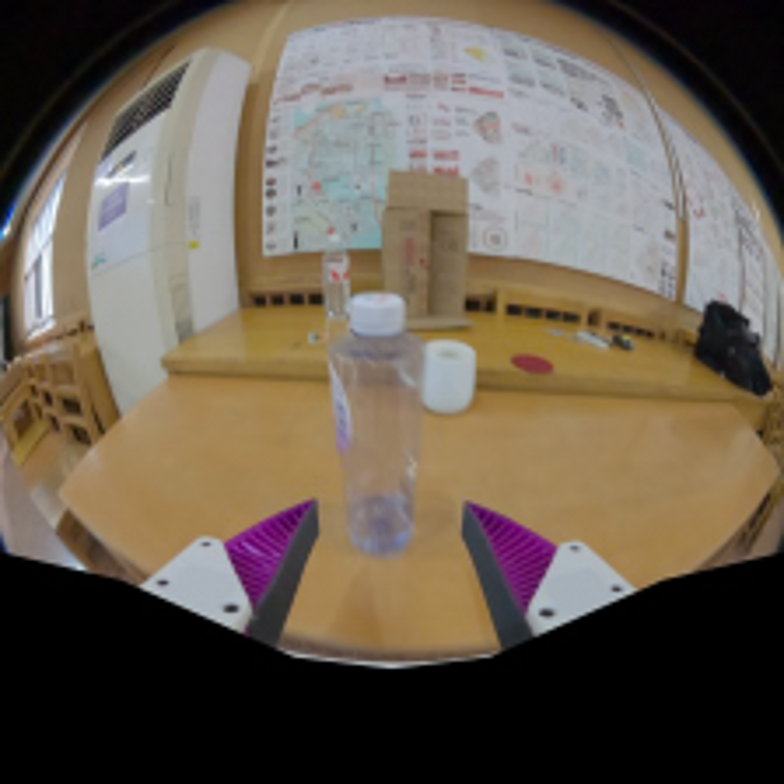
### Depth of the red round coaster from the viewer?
57.3 cm

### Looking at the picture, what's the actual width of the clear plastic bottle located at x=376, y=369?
5.4 cm

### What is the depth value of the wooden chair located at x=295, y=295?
102.1 cm

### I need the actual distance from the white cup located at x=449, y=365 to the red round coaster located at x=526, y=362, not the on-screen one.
22.4 cm

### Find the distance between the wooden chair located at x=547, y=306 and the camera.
92.3 cm

